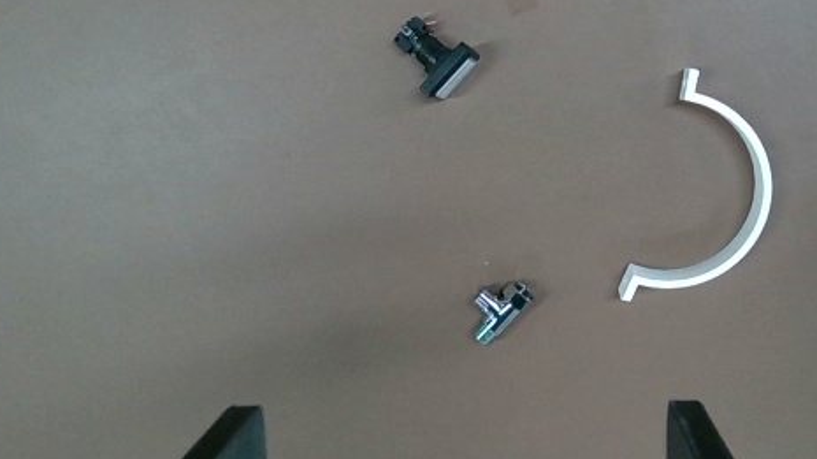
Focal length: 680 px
Input: sideways move needed to align with the white curved strip?
Output: right 11.2 cm
Input: How much more forward travel do the fingers need to be level with the white curved strip?
Output: 38.8 cm
